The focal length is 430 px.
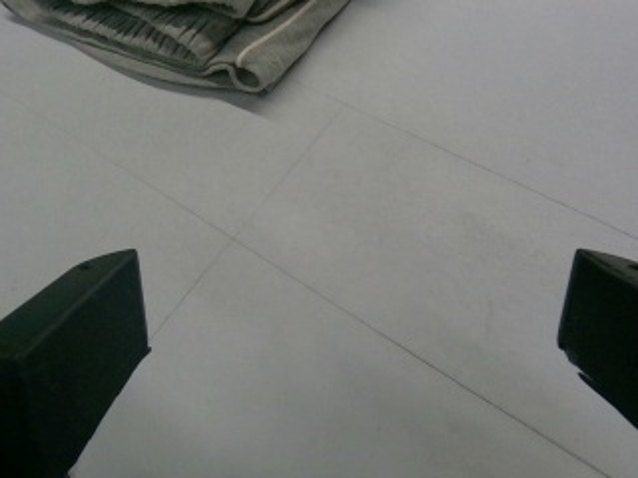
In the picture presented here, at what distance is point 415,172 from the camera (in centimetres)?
20.5

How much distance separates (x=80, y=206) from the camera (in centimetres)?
21.0

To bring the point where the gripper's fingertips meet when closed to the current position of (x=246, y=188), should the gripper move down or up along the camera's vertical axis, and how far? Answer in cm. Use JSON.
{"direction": "up", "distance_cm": 3.3}

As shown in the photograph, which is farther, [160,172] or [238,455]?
[160,172]

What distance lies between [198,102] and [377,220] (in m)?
0.120

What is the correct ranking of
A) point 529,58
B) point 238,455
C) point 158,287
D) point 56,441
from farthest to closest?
point 529,58
point 158,287
point 238,455
point 56,441

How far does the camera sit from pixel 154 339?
17.8 centimetres

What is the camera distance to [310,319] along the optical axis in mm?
177

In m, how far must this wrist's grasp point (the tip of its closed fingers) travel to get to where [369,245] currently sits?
0.079

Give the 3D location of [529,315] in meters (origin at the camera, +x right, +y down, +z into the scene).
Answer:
(0.082, 0.030, 0.171)

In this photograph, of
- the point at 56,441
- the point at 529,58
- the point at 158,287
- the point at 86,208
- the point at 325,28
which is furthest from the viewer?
the point at 325,28

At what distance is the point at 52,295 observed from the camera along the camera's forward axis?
7.2 centimetres

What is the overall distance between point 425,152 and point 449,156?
11 millimetres

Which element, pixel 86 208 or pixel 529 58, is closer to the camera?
pixel 86 208

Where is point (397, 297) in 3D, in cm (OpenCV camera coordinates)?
(3.2, 2.4, 17.8)

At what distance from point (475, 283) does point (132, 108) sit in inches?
7.82

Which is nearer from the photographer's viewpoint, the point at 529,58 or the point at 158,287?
the point at 158,287

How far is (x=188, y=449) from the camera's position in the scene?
0.518ft

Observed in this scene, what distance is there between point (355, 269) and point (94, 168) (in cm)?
14.5

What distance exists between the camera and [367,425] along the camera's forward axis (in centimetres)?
15.7

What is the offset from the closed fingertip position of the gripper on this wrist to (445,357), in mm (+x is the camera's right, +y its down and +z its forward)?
(42, 37, 54)

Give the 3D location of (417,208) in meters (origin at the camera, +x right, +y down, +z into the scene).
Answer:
(0.044, -0.014, 0.196)

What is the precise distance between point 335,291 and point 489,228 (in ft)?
0.238

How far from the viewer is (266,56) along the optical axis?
0.702 feet

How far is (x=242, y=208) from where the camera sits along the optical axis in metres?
0.203

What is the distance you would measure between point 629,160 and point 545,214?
5.1 centimetres

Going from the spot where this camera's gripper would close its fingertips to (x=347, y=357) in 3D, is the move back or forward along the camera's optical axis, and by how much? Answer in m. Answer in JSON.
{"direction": "forward", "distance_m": 0.056}
